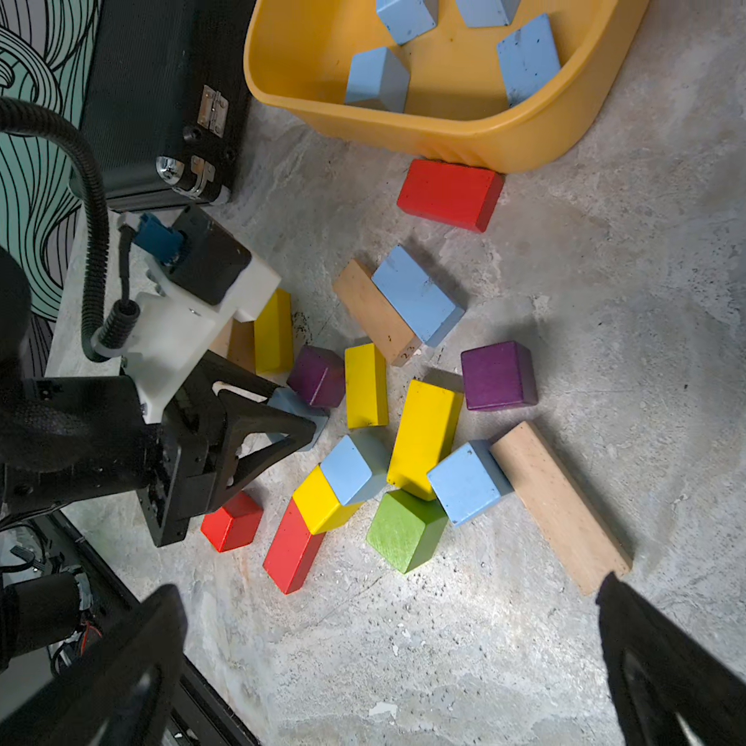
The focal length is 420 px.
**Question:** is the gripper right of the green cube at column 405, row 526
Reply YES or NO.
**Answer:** NO

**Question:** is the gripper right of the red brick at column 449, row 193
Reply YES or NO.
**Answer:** NO

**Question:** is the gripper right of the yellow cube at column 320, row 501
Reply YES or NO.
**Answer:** YES

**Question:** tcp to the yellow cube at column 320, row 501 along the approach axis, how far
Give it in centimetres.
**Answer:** 13.6 centimetres from the fingertips.

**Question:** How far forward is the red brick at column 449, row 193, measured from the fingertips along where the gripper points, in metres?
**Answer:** Something like 0.208 metres.

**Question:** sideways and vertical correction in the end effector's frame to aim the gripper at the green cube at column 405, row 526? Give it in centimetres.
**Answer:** To line the gripper up with the green cube at column 405, row 526 in its own frame, it should move 1.2 centimetres right and 8.5 centimetres down.

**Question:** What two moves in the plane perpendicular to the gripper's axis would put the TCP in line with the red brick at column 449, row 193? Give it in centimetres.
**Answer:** In the gripper's frame, pointing the fingers straight at the red brick at column 449, row 193 calls for a shift of 3.8 centimetres right and 6.3 centimetres up.

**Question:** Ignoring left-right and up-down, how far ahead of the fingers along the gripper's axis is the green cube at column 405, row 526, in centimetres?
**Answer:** About 10.5 centimetres along the axis.

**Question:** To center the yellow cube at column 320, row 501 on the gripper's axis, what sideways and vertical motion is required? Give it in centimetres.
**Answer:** It's 4.0 centimetres left and 9.7 centimetres down in the gripper's frame.

